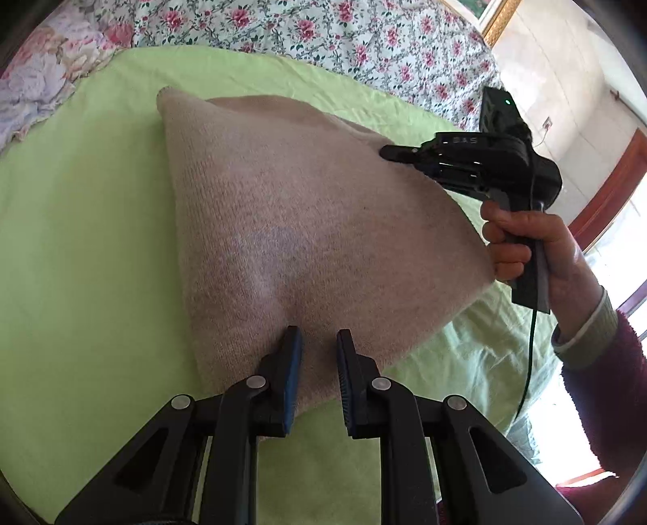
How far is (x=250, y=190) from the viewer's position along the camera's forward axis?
0.442 ft

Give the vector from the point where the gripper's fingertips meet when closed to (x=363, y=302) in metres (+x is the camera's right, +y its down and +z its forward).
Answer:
(0.026, -0.017, 0.009)

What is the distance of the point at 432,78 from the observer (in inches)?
19.51

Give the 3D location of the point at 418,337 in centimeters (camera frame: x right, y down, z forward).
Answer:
(6.1, 4.1, 14.0)

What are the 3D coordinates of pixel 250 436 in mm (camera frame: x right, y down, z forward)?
(-18, 45, 55)

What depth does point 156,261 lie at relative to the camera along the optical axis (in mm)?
124

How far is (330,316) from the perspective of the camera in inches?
5.15

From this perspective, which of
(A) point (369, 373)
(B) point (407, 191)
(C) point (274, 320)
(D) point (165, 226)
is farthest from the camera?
(B) point (407, 191)

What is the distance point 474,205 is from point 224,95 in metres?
0.426

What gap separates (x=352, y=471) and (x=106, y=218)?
21.7 centimetres

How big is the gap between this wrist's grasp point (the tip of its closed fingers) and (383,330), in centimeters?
3.7

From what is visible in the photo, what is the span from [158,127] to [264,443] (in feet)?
1.000

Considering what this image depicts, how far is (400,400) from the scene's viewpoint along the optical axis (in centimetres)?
6.7

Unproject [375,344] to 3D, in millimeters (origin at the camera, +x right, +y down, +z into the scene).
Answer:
(31, 41, 131)

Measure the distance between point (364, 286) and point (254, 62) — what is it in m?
0.484

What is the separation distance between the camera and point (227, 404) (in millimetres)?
64

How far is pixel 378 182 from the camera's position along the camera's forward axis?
193mm

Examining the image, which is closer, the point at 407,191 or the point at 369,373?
the point at 369,373

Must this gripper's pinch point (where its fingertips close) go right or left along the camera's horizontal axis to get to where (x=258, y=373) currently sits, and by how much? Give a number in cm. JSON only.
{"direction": "left", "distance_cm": 2.3}

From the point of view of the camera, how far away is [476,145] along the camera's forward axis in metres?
0.147

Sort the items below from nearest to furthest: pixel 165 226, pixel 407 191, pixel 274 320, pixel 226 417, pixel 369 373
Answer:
pixel 226 417
pixel 369 373
pixel 274 320
pixel 165 226
pixel 407 191

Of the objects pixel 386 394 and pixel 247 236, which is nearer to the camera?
pixel 386 394

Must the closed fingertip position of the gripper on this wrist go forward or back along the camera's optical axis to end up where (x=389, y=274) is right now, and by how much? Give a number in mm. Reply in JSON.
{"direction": "forward", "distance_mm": 23}

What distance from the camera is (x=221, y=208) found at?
12.1 cm

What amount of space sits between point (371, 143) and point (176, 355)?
0.258 metres

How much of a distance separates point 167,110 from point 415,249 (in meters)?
0.237
